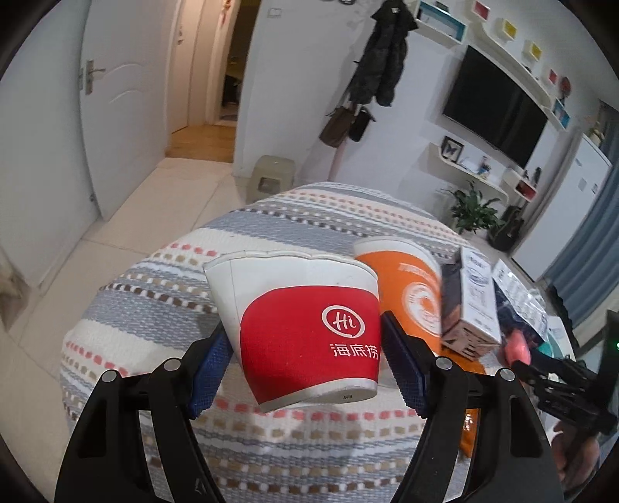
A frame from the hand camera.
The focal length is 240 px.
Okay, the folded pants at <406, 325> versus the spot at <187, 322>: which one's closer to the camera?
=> no folded pants visible
Depth estimate for the red-and-white cup at <302, 325>, please.
=> 9.0 centimetres
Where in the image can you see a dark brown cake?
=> dark brown cake not found
